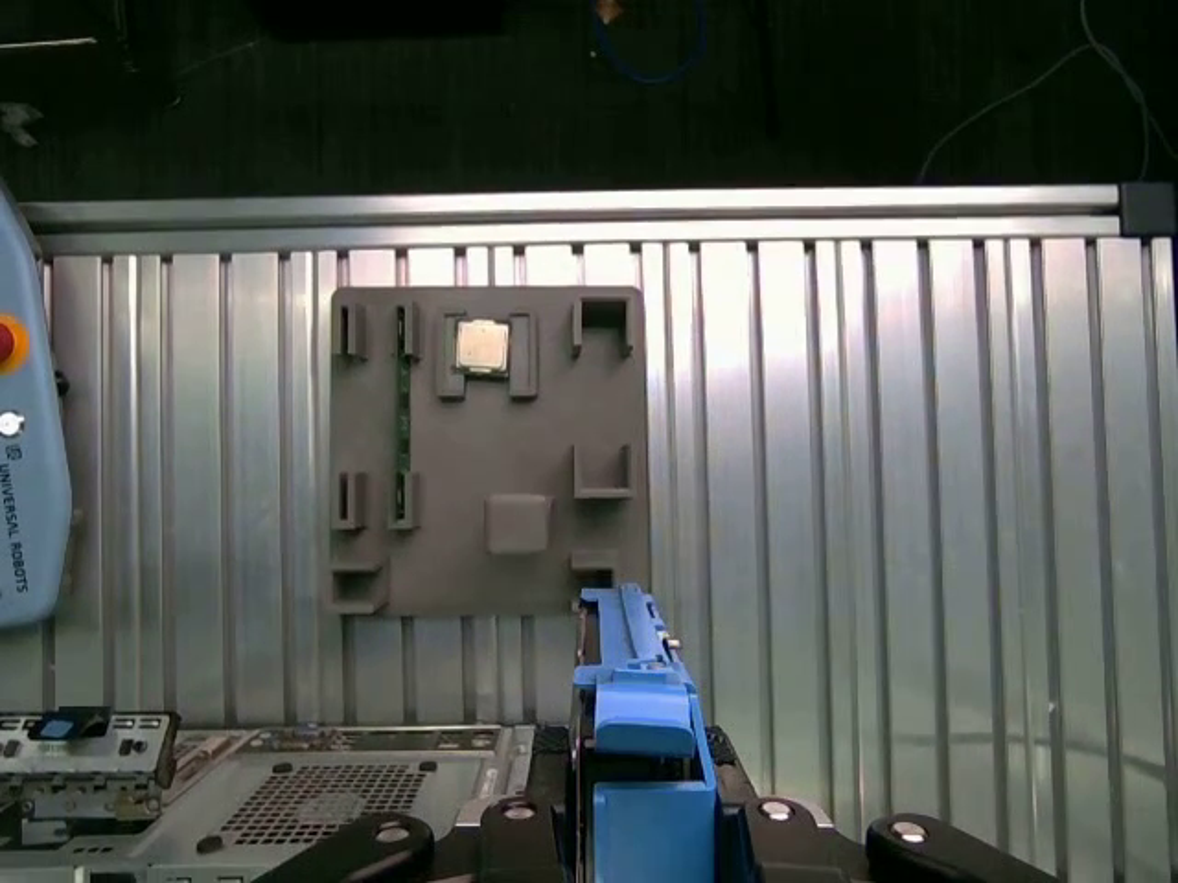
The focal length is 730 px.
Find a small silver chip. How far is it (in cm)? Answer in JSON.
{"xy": [485, 339], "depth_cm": 46.8}
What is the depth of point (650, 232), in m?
0.494
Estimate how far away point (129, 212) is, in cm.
48.3
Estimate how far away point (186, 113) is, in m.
1.291
